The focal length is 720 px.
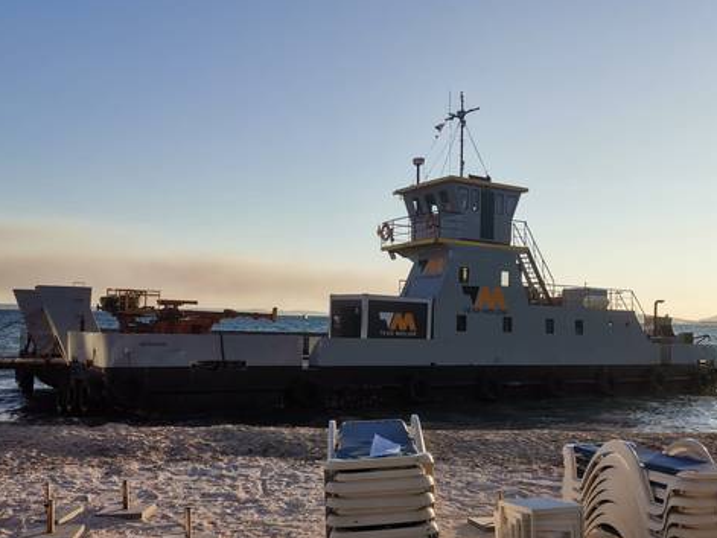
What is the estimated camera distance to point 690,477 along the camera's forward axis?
5093mm

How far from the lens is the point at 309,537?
785cm

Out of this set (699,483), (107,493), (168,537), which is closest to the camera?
(699,483)

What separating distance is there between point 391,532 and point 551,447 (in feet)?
32.7

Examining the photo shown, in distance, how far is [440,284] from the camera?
2405 cm

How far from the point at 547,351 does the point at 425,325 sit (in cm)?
536

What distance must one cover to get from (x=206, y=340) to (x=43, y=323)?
794cm

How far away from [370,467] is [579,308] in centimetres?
2286

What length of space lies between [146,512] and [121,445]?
18.5ft

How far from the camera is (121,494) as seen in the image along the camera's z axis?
9889 mm

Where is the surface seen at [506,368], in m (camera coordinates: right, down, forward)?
(5.16, 3.45, 24.91)

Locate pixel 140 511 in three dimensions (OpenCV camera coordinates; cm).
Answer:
(-256, 285, 855)

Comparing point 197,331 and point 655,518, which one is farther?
point 197,331

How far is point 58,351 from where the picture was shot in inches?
979

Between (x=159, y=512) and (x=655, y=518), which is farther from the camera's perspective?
(x=159, y=512)

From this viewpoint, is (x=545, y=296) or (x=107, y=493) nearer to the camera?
(x=107, y=493)

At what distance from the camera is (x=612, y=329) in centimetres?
2758

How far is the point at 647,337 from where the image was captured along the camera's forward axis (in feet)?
95.8

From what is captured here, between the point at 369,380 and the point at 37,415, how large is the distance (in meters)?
10.7

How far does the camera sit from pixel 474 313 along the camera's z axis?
24.5 m

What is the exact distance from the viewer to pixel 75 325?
25263 millimetres

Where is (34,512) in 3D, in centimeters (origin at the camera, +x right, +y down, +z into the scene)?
(-396, 298, 891)

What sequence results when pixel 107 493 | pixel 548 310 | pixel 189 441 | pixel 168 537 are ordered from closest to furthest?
pixel 168 537
pixel 107 493
pixel 189 441
pixel 548 310
